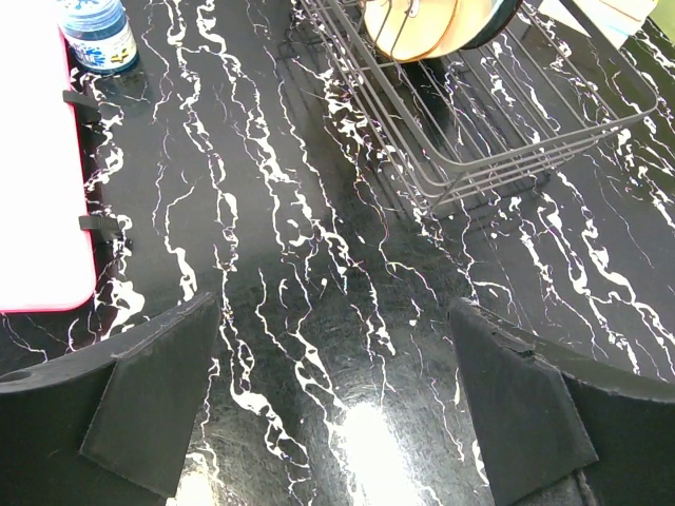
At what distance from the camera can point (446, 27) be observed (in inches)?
17.04

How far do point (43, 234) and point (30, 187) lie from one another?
4.5 cm

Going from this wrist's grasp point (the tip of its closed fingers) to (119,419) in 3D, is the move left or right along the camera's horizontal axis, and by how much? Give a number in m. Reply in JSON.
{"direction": "left", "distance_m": 0.043}

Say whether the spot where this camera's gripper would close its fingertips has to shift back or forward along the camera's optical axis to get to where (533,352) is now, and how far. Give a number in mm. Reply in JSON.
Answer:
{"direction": "back", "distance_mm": 56}

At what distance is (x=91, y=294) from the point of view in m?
0.325

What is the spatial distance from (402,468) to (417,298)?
147 mm

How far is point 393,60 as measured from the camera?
492mm

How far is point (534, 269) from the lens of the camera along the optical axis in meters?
0.422

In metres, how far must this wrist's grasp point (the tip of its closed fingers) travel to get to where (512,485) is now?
0.076

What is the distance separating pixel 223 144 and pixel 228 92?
75mm

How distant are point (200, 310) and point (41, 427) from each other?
2.72 inches

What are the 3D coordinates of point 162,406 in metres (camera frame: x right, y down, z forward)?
(-0.044, 0.038, 0.103)

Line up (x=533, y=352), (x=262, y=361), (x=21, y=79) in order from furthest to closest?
(x=21, y=79) > (x=262, y=361) > (x=533, y=352)

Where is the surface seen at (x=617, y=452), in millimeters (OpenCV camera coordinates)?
(42, 30, 61)

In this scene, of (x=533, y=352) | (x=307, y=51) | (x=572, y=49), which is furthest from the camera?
(x=572, y=49)

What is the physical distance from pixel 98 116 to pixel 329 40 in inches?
11.35

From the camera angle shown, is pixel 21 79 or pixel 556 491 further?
pixel 21 79

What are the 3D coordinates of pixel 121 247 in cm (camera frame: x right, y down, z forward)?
(-19.8, -0.9, 37.3)

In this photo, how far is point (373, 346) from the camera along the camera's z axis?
0.367 meters

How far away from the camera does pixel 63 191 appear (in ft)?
1.155

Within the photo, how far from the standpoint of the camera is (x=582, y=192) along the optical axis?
0.474 metres

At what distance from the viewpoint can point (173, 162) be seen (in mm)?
417

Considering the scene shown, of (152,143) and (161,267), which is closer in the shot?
(161,267)

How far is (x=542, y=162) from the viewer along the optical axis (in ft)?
1.514

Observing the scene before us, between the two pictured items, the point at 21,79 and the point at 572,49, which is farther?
the point at 572,49

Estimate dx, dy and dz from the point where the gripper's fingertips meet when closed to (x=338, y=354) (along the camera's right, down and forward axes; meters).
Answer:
(0.001, 0.066, 0.211)

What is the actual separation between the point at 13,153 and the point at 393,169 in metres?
0.349
